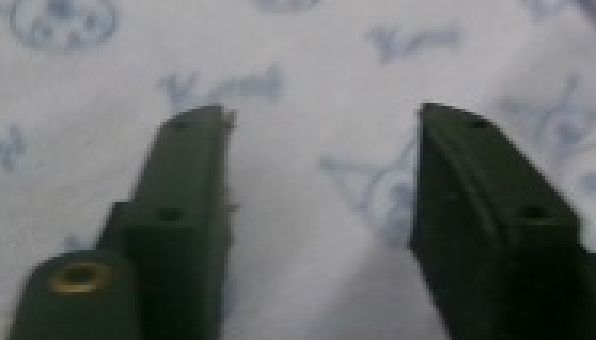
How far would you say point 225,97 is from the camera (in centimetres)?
16.2

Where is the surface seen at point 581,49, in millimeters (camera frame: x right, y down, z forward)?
(86, -37, 214)

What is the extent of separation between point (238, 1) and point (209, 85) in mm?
27

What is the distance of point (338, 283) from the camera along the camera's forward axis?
14.9cm

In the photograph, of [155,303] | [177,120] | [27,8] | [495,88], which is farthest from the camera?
[495,88]

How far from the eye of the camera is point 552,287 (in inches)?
3.01

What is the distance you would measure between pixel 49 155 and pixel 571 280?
0.101 metres

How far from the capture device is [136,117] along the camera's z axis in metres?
0.150

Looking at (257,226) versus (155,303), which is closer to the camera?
(155,303)

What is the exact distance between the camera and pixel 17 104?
0.140 meters

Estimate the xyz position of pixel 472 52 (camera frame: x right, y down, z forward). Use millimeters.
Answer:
(49, -33, 198)

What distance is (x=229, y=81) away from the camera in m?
0.164

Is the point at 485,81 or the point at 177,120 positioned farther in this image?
the point at 485,81

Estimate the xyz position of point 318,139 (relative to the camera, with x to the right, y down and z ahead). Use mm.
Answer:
(5, -7, 168)

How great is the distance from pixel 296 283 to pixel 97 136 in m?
0.052

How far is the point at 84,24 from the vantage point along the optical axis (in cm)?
15.2

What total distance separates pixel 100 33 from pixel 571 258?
0.376 ft

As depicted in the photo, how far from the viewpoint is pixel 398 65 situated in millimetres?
188

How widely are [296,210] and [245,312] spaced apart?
0.099 ft

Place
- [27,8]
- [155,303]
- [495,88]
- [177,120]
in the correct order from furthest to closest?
1. [495,88]
2. [27,8]
3. [177,120]
4. [155,303]

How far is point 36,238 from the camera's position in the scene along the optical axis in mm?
125

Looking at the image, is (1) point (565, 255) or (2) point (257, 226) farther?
(2) point (257, 226)

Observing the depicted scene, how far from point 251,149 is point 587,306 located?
0.099 metres
